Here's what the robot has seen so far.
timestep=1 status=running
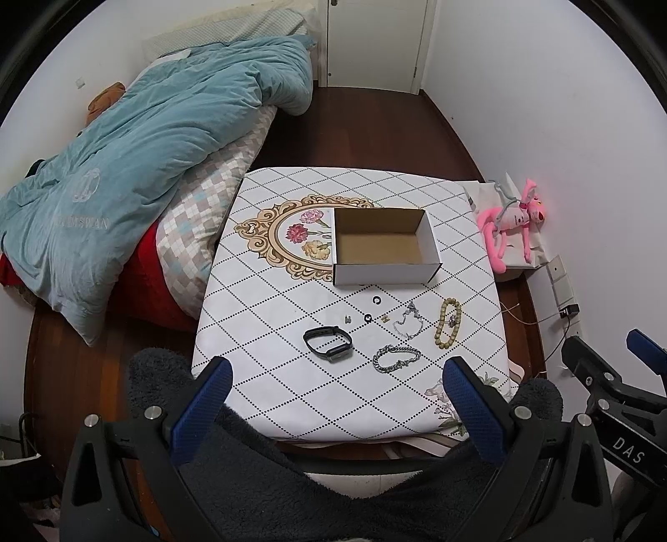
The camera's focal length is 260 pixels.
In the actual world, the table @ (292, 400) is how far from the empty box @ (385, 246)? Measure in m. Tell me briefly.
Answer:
It's about 0.323 m.
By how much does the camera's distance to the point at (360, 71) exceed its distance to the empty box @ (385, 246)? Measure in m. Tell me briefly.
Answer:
The point at (360, 71) is 1.186 m farther back.
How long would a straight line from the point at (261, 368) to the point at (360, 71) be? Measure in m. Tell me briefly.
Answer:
It's about 2.405 m.
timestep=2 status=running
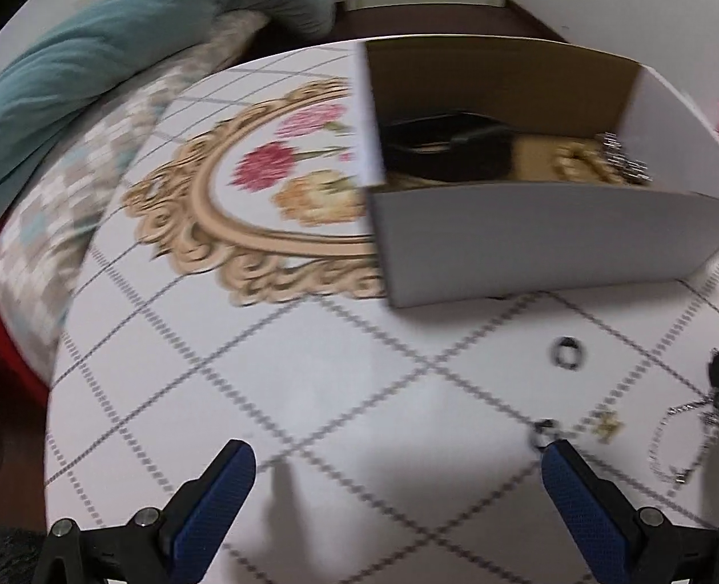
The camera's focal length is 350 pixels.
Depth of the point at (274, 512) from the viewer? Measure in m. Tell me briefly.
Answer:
It's roughly 0.116 m from the lens.
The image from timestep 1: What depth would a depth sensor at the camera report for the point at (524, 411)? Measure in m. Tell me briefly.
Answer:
Estimated at 0.062 m.
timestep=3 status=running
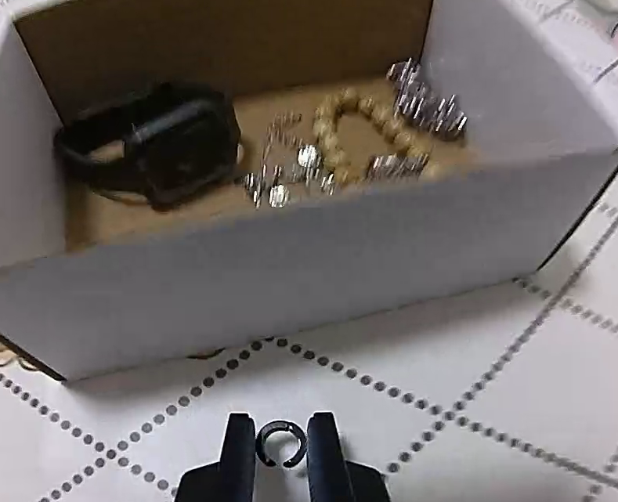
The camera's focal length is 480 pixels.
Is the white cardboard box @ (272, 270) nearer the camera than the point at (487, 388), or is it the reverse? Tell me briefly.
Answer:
The white cardboard box @ (272, 270) is nearer.
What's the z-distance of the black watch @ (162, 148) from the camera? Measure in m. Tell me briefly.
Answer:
The black watch @ (162, 148) sits about 0.155 m away.
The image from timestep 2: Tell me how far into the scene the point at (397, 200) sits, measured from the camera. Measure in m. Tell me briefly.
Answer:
Roughly 0.091 m.
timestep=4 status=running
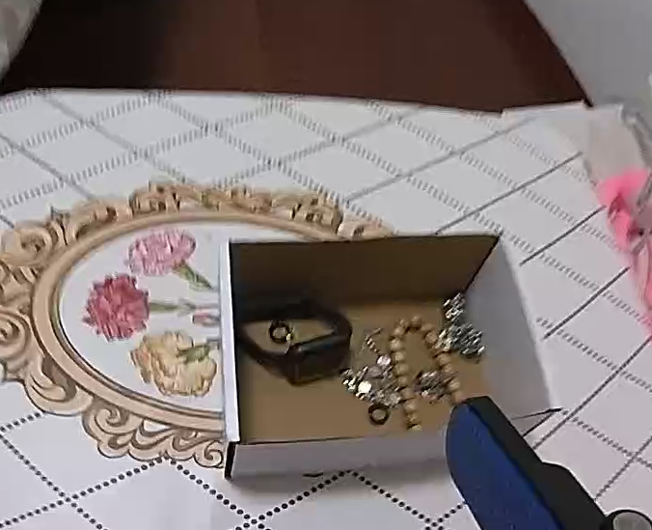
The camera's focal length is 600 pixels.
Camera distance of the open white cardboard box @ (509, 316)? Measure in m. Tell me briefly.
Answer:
Estimated at 0.356 m.
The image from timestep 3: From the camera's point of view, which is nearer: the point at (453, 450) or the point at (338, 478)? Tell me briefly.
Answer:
The point at (338, 478) is in front.
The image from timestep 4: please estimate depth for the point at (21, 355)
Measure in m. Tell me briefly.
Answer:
Its depth is about 0.336 m.
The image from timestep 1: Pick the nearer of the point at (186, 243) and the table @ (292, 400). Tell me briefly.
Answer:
The table @ (292, 400), I think.
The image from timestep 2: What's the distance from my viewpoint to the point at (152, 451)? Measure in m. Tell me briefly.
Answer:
I'd say 0.135 m.
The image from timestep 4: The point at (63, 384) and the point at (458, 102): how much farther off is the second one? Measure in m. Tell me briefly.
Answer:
0.933 m behind.
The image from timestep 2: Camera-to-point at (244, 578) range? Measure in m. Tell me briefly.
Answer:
It's roughly 0.103 m from the lens.
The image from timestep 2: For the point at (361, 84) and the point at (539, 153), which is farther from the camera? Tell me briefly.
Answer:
That would be the point at (539, 153).
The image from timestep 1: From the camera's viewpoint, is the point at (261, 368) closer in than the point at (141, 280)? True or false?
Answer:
true
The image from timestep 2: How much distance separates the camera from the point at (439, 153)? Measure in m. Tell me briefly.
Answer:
About 0.155 m.
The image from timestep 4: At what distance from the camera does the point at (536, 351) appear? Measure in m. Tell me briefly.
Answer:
It's about 0.322 m away.
